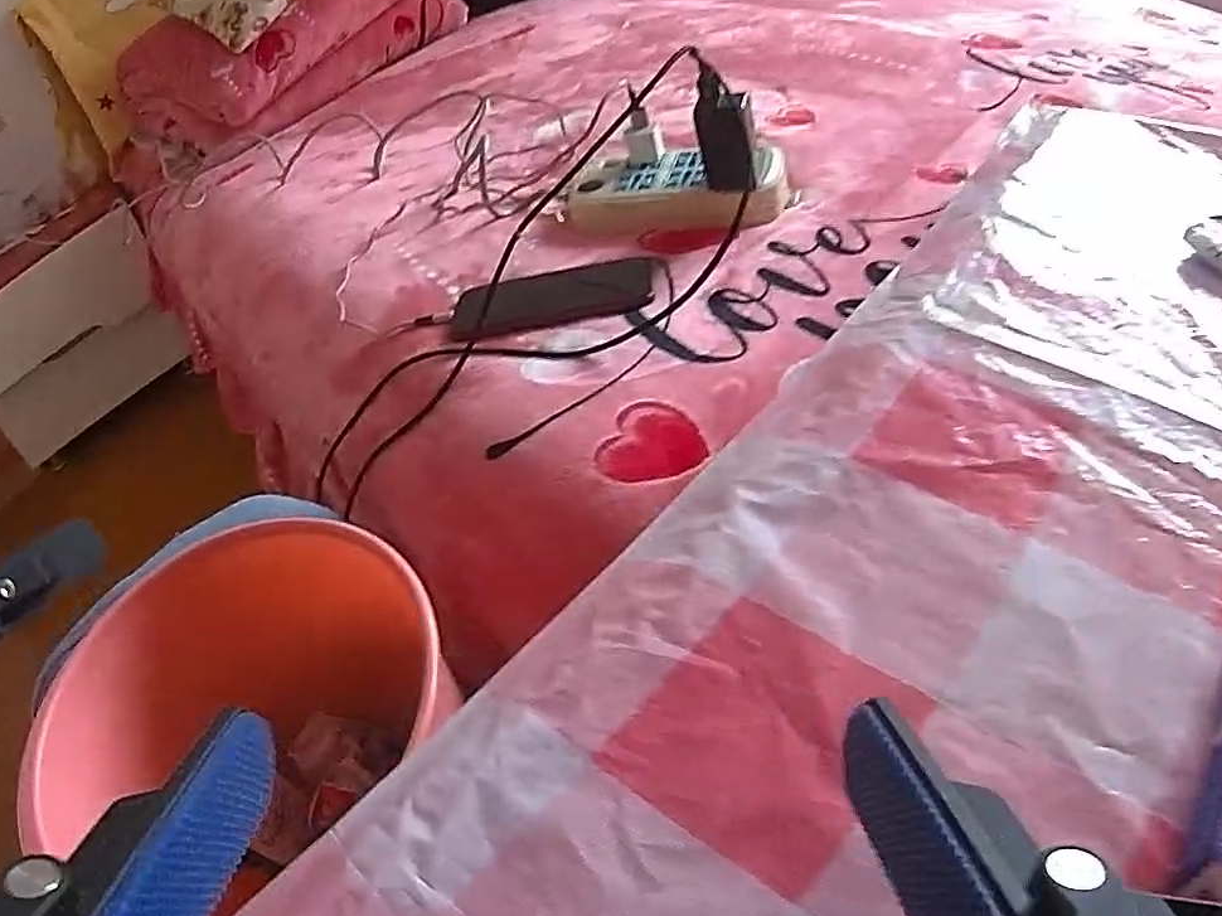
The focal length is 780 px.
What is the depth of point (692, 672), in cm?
17.7
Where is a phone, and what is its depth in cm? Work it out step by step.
Pixel: (617, 285)
Edge pixels: (451, 317), (654, 280)
Apparent size = √((654 − 451)² + (317 − 280)²) = 206 px
Actual size ≈ 14.2 cm
Distance from the camera = focal length × actual size / apparent size = 780 × 14.2 / 206 = 53.8 cm
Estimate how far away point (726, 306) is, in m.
0.451
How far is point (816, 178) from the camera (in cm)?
56.1
